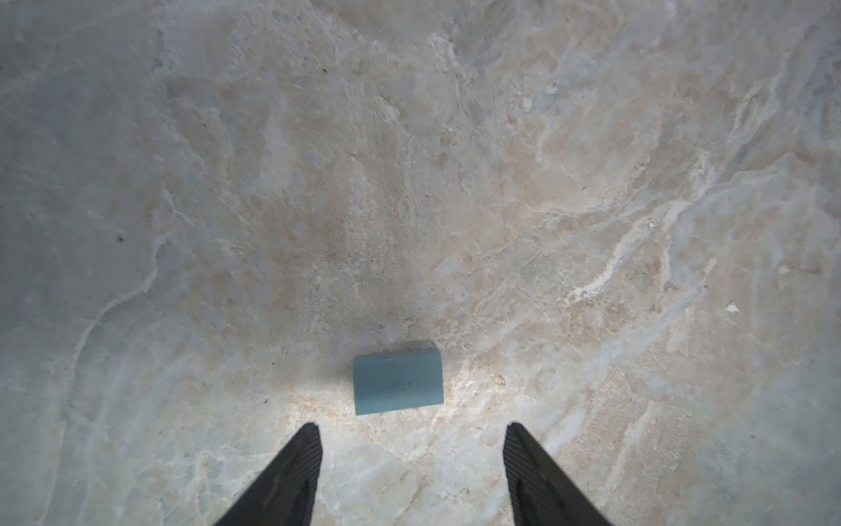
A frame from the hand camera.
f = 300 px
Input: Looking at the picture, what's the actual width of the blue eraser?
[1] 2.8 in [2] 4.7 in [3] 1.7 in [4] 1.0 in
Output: [4]
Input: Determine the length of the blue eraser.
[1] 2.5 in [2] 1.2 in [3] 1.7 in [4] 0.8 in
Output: [3]
